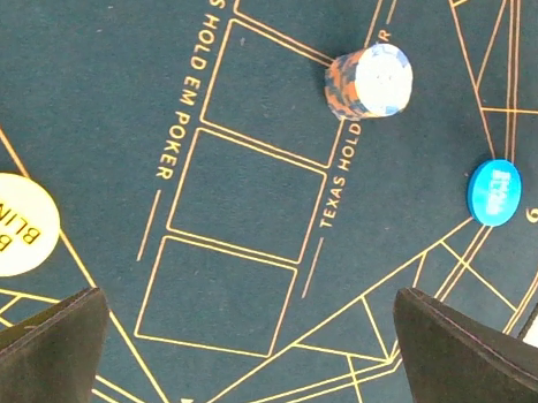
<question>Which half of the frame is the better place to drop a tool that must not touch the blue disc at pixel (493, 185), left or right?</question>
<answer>Left</answer>
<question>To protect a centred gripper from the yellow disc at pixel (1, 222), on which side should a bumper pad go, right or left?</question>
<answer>Left</answer>
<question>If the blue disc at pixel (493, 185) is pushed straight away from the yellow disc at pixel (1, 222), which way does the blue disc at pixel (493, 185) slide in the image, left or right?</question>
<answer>Right</answer>
